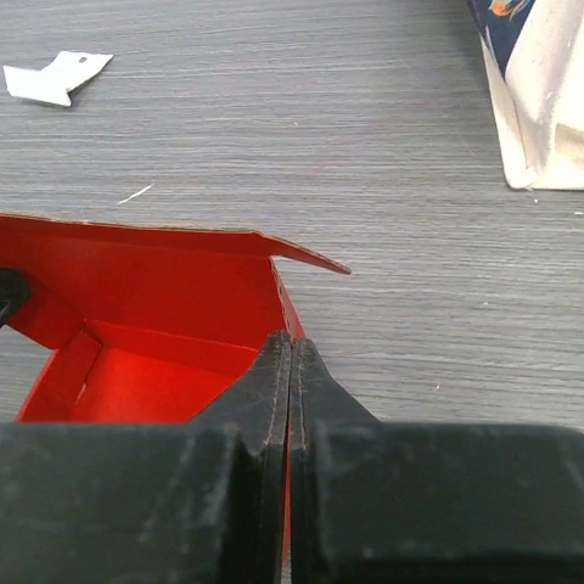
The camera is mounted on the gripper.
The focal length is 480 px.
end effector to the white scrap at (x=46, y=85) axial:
10 inches
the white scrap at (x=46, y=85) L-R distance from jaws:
Left: 7 inches
